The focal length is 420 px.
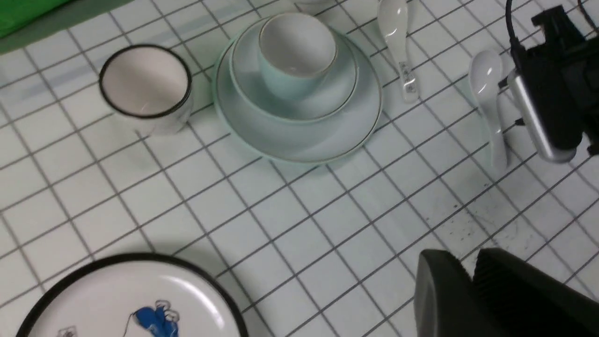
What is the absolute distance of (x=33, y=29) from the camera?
1.488 feet

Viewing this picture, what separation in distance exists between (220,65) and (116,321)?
266 millimetres

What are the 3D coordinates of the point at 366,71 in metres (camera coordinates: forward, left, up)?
(0.477, -0.074, 0.115)

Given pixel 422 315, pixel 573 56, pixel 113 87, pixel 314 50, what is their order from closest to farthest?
pixel 422 315 → pixel 573 56 → pixel 113 87 → pixel 314 50

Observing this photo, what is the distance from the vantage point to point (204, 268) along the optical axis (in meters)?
0.394

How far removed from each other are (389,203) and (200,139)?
0.207m

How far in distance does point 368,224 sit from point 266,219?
10.3 cm

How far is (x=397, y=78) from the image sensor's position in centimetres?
49.8

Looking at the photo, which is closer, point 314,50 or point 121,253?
point 121,253

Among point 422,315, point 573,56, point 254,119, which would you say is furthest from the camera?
point 254,119

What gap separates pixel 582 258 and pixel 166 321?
421 millimetres

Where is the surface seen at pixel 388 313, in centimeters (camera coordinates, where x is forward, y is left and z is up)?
(40.1, -8.3, -13.2)

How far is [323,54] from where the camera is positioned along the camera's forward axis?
0.396 m

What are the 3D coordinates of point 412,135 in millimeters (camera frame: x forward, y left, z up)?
(473, -124, 42)

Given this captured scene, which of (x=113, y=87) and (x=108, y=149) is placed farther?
(x=108, y=149)

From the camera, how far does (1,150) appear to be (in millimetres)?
408

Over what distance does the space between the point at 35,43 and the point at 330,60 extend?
31.7cm

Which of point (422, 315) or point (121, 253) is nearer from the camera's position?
point (422, 315)

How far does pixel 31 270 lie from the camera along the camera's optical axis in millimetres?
376

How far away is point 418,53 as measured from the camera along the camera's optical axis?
514 mm

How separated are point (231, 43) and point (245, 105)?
0.074 m

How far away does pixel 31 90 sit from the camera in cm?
43.2

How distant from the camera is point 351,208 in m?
0.433
